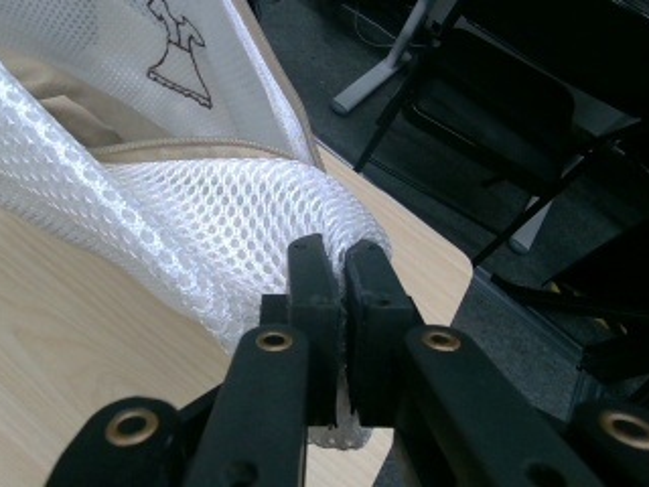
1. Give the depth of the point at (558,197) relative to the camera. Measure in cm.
166
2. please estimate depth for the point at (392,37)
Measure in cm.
185
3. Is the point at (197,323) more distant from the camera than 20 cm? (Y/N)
Y.
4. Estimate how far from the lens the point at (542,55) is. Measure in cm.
85
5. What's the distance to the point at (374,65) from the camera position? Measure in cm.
173
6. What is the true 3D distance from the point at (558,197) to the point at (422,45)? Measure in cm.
78
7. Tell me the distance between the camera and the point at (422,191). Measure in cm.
147
